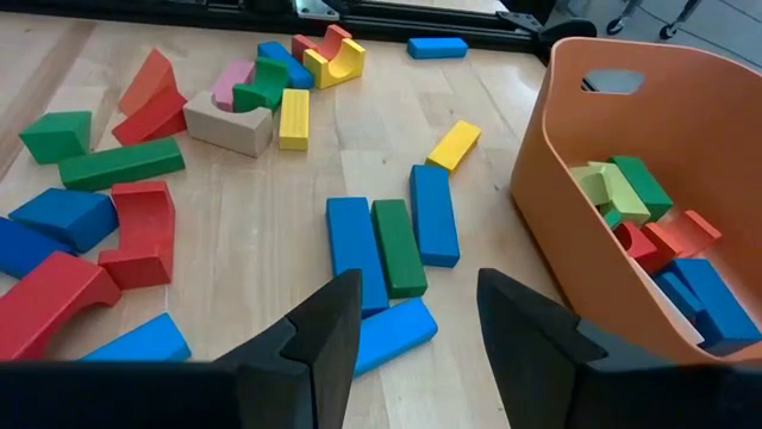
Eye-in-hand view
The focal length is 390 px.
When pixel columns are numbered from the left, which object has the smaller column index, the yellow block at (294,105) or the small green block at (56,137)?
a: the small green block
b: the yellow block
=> a
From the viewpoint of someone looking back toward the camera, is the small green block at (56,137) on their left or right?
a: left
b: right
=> b
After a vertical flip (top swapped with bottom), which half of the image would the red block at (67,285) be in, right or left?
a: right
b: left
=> b
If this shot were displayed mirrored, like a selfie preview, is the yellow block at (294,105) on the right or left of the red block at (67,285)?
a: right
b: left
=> b
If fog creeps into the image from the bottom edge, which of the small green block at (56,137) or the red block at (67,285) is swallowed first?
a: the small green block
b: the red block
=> b
